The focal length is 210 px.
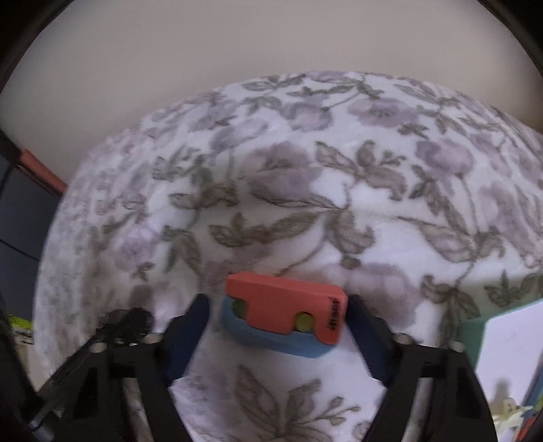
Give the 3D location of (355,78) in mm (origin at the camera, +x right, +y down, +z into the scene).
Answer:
(104, -208, 196)

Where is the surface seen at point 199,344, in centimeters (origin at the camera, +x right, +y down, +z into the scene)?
(-5.5, 7.6, 13.1)

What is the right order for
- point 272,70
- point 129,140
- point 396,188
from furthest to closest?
point 129,140, point 272,70, point 396,188

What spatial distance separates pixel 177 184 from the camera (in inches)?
7.80

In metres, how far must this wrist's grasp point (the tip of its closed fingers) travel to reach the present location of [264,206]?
0.066

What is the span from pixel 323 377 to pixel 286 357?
26 millimetres

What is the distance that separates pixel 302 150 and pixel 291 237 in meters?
0.082

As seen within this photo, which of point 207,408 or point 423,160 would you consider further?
point 423,160

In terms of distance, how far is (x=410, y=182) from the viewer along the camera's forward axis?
0.130 meters

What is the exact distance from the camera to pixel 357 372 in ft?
0.326

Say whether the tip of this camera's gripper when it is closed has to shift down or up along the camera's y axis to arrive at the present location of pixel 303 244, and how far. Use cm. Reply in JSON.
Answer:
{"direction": "up", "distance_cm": 3.3}

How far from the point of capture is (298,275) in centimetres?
13.1

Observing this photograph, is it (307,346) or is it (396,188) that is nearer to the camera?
(307,346)

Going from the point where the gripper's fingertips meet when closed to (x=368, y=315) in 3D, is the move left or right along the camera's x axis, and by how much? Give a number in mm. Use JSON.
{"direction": "right", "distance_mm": 43}

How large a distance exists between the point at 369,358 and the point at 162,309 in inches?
6.11

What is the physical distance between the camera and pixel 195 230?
0.166 m

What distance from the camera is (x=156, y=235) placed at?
0.179m

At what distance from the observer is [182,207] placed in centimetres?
18.0

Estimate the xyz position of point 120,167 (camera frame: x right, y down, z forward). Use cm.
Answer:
(-26.6, -12.4, 27.3)

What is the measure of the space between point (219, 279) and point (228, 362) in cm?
6.0

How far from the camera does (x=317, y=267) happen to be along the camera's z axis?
0.130 metres

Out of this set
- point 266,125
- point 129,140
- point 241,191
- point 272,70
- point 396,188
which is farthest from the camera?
point 129,140

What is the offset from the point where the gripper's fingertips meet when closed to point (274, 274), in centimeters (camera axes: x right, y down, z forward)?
(-0.2, -1.4, 0.6)

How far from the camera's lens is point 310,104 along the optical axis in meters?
0.192

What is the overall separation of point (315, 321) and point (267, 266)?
52mm

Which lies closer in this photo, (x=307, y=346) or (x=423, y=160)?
(x=307, y=346)

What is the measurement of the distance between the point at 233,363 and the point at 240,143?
0.193m
